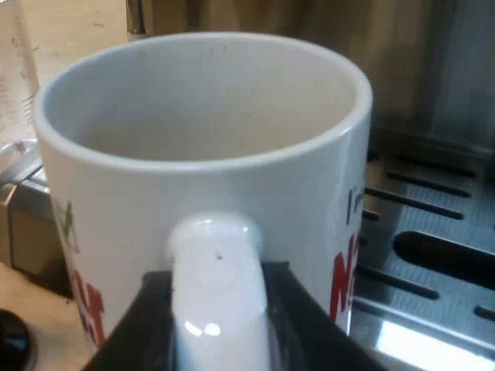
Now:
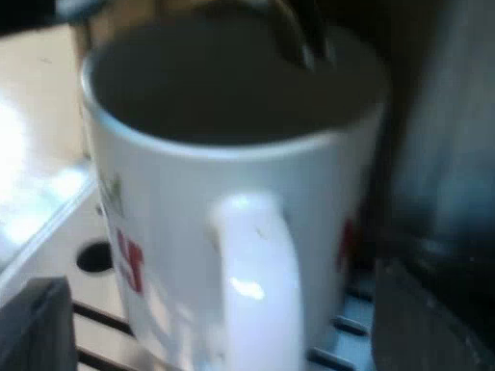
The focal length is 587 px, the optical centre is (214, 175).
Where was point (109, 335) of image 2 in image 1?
hidden
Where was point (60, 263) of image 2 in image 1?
hidden
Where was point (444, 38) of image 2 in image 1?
out of view
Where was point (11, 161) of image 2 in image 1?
hidden
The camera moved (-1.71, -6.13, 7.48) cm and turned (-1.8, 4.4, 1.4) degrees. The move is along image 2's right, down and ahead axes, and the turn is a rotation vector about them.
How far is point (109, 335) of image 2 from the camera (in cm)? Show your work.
Same point in image 1: hidden, so can't triangulate
Depth ≈ 20.2 cm
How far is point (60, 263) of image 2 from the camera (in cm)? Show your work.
Same point in image 1: hidden, so can't triangulate
Depth ≈ 22.7 cm
